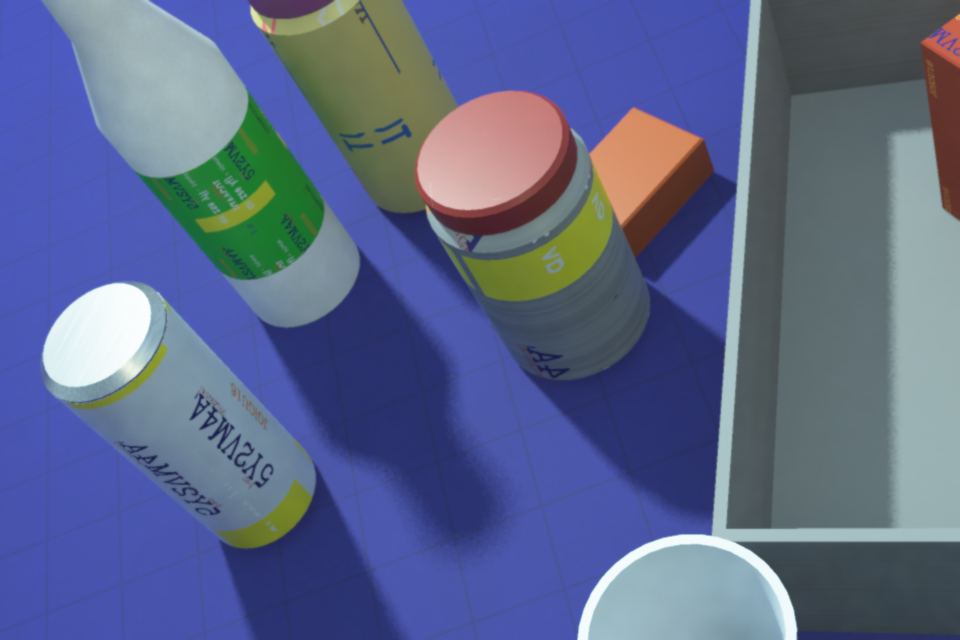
Q1. open gripper how much for the can at (178, 414) (centimetres)? Tell me briefly.
A1. That'd be about 5cm.

Q2. Report the longest visible dimension of the jar at (533, 234). Report lengths in centimetres. Tell me briefly.
A2. 13cm, roughly.

Q3. Say which is more distant from the camera: the block at (649, 173) or the can at (178, 414). Tell me briefly.
A3. The farther one is the block.

Q4. How wide does the jar at (533, 234) measure (centimetres)? Tell me briefly.
A4. I'd estimate 6cm.

Q5. In this picture, how far from the camera is the jar at (533, 234) (centimetres)? Tell me briefly.
A5. Looks like 49cm.

